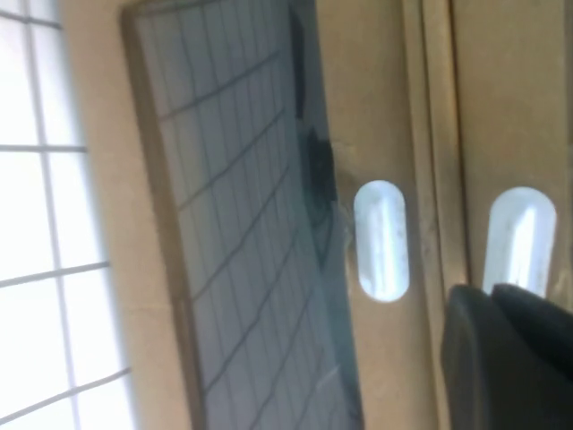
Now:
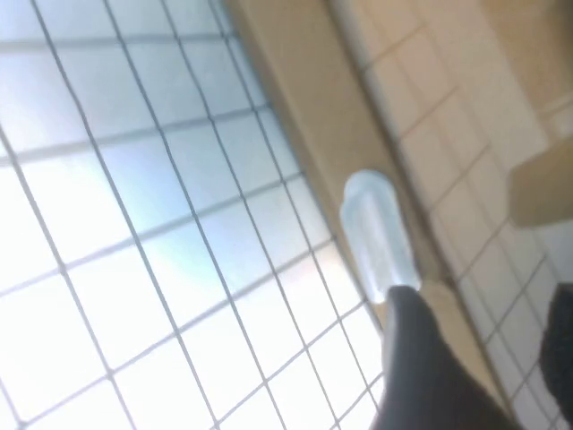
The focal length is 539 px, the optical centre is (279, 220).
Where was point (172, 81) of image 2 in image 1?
out of view
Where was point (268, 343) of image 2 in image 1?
out of view
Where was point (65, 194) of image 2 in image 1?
out of view
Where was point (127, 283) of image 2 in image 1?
out of view
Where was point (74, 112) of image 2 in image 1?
out of view
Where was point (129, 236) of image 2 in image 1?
out of view
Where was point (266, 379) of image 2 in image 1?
out of view
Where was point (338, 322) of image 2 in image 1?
out of view
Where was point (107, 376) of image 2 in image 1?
out of view
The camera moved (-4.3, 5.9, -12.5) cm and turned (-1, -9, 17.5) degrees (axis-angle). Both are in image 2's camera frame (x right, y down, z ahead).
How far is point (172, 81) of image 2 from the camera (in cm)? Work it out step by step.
Same point in image 1: out of view, so can't triangulate
Depth ~ 31.6 cm
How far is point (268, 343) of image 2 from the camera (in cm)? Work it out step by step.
Same point in image 1: out of view, so can't triangulate
Depth ~ 31.5 cm
